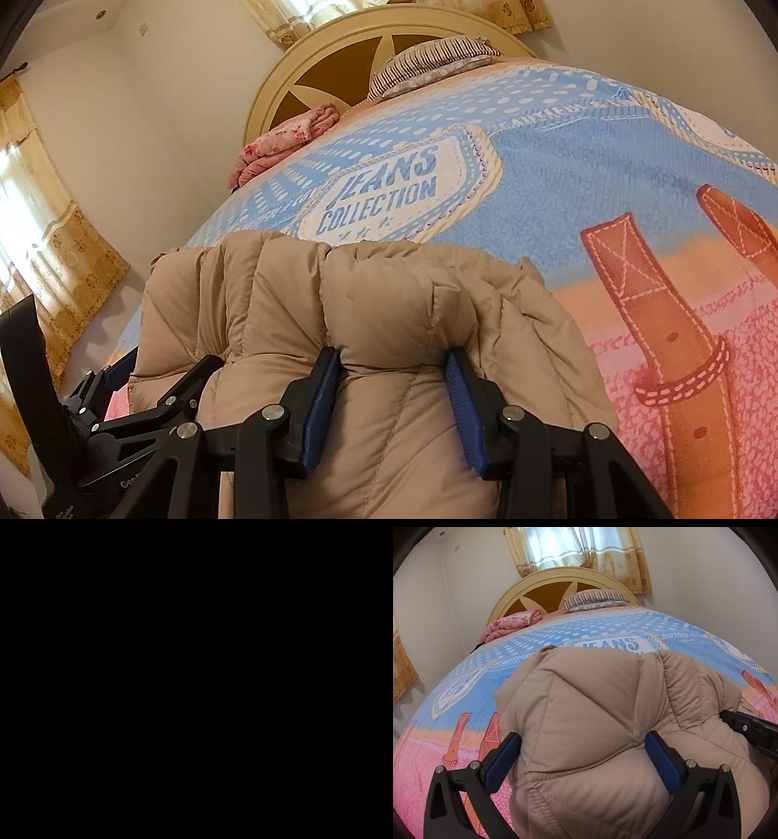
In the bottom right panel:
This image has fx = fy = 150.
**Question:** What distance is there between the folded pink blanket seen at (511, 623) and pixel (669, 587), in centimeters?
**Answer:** 189.5

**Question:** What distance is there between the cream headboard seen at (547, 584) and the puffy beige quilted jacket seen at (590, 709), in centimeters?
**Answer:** 168.0

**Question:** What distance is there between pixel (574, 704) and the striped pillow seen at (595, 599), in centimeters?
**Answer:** 137.3

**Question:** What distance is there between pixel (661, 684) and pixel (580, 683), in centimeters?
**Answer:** 8.6

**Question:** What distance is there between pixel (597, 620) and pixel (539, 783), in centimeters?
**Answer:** 85.5

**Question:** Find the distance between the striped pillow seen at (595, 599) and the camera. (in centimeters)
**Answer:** 117.8

